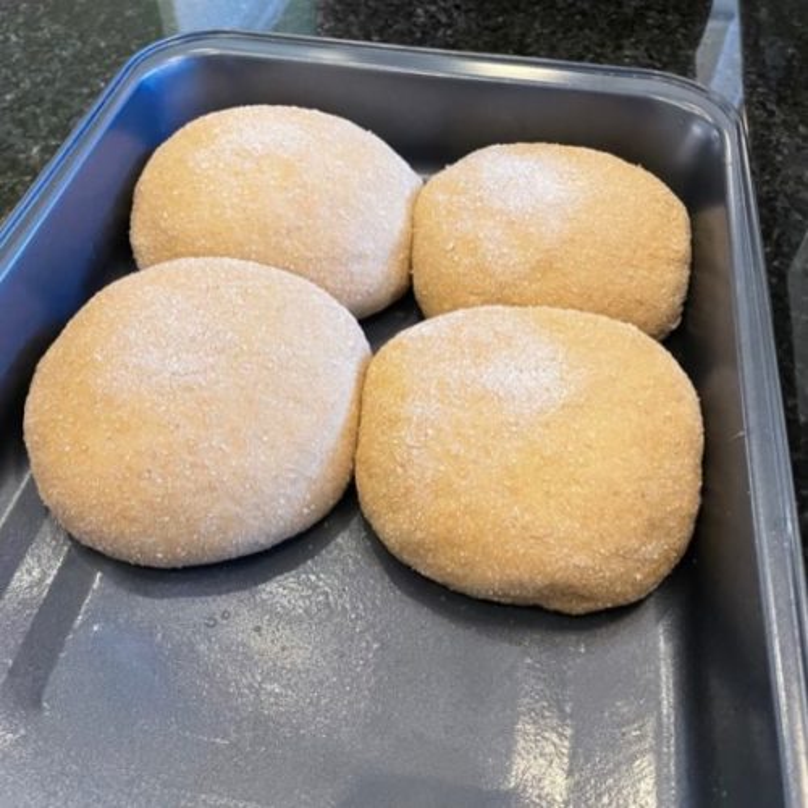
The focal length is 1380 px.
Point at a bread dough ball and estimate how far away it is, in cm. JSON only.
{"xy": [196, 411], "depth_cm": 42.9}
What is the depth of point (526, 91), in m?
0.512
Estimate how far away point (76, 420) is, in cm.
43.5
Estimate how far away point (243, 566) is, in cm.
44.3
